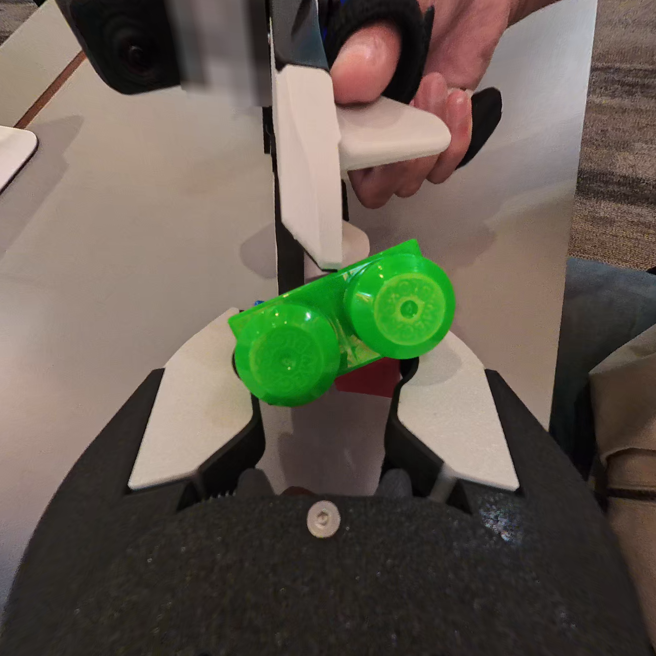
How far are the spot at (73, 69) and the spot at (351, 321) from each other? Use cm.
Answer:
roughly 55.7 cm
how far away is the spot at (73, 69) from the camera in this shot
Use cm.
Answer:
roughly 35.9 cm
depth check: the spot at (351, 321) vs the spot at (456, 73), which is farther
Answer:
the spot at (456, 73)
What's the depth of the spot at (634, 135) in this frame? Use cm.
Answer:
roughly 107.4 cm
